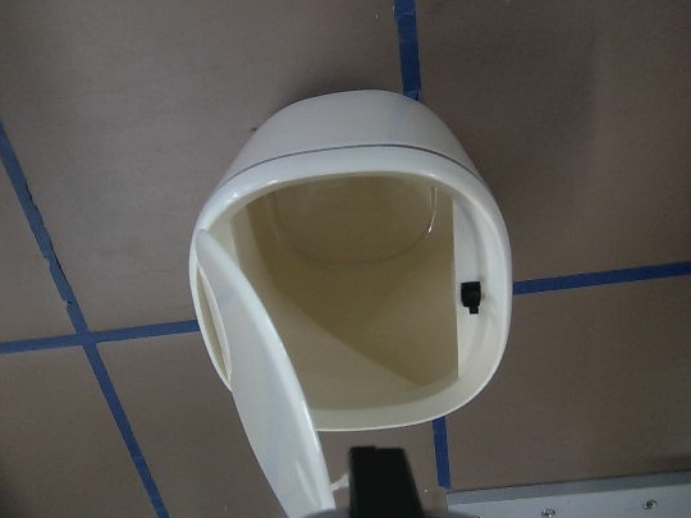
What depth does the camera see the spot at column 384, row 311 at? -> 34.1 centimeters
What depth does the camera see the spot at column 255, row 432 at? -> 21.5 centimeters
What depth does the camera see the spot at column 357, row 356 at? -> 31.0 centimeters
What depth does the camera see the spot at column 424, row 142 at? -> 22.9 centimeters
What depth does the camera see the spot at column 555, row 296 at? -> 39.3 centimeters
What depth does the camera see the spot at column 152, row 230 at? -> 37.6 centimeters
